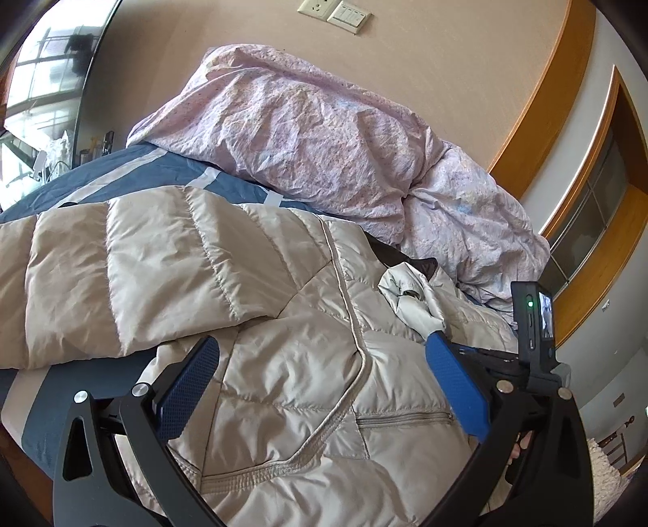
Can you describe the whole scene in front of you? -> I'm looking through a wide-angle lens at a bedroom, where a pale padded jacket lies on a blue and white striped bed cover. A crumpled lilac patterned cover is bunched up behind it, against a beige wall with a socket and switch. There is a bright window on the left and wood-trimmed openings on the right.
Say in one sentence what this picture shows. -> A beige padded jacket is spread out on a bed with a striped cover, with my black and blue gripper jaws in front of it.
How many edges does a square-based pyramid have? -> A square-based pyramid has eight edges.
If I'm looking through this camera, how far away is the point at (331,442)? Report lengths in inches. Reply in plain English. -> I'd say 5.6 inches.
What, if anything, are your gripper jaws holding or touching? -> The right jaw seems to touch the jacket; nothing is clearly gripped.
